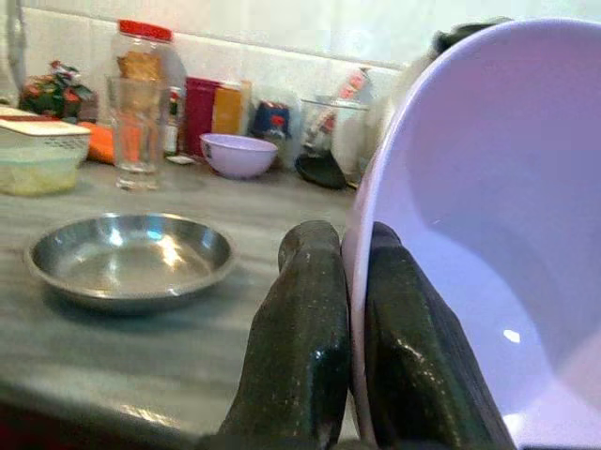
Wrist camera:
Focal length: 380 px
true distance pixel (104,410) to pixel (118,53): 77.2cm
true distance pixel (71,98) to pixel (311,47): 49.7cm
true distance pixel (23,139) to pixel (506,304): 63.6cm
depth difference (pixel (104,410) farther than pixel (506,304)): 6.8cm
